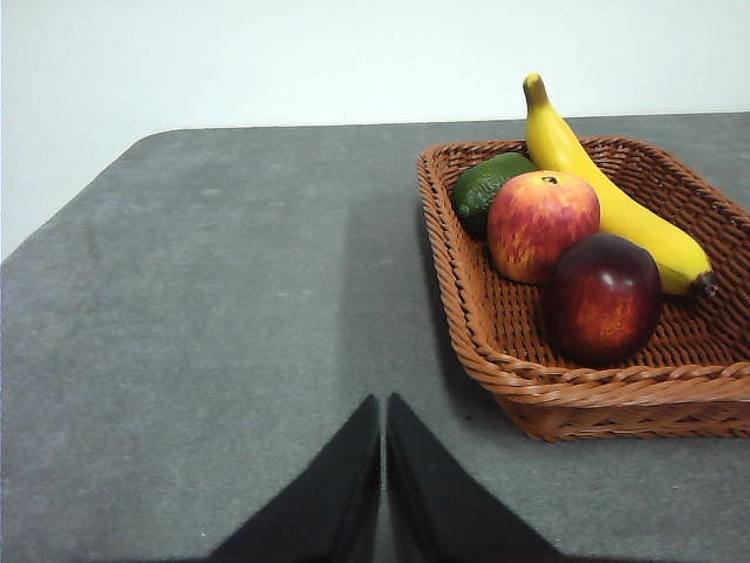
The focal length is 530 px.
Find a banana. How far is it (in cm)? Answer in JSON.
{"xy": [686, 272], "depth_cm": 31.1}
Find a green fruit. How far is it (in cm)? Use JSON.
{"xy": [475, 190], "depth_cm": 38.9}
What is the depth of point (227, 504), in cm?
23.6
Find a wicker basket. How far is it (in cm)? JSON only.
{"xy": [683, 386], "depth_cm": 21.5}
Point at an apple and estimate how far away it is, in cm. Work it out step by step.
Position in the image: (543, 210)
Edge pixels: (494, 259), (582, 179)
Size in pixels = sqrt((582 - 494)^2 + (259 - 179)^2) = 119 px
Physical size: about 7.4 cm
Depth = focal length * physical size / size in pixels = 530 * 7.4 / 119 = 33.0 cm
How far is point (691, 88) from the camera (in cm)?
71.4
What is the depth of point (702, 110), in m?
0.73
